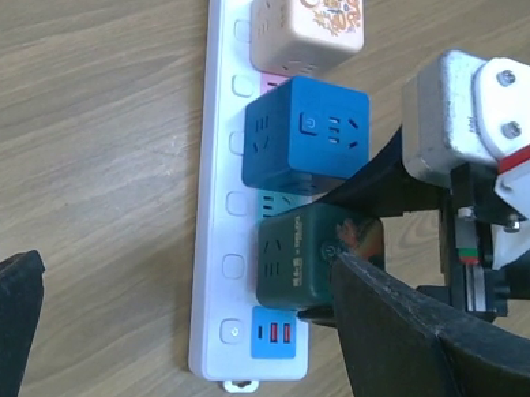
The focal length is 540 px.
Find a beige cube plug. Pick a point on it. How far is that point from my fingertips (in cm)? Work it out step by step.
Where the fingertips would meet: pixel (185, 262), depth: about 14.9 cm
Beige cube plug: pixel (307, 15), depth: about 32.9 cm
Forward = object depth - fingertip depth = 32.9 - 14.9 = 18.0 cm
Right of the fingertips: about 6.8 cm
Down from the fingertips: about -13.3 cm
Straight-line distance = sqrt(forward^2 + right^2 + down^2) = sqrt(18.0^2 + 6.8^2 + (-13.3)^2) = 23.4 cm
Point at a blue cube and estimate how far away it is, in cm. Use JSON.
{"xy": [307, 127], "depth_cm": 31.1}
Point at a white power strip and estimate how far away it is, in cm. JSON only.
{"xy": [228, 210], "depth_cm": 35.3}
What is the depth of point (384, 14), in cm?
47.4
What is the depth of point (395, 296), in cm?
10.6
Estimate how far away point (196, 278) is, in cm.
35.5
